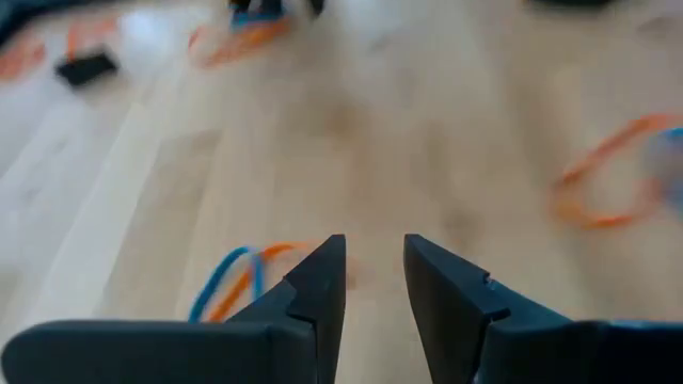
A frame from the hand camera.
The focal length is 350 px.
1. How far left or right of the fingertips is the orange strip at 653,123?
Estimate: 14.6 centimetres to the right.
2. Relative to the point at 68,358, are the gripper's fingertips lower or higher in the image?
The gripper's fingertips are higher in the image.
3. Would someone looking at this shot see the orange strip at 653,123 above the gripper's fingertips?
Yes.
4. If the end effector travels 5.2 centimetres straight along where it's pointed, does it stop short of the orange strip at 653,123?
yes
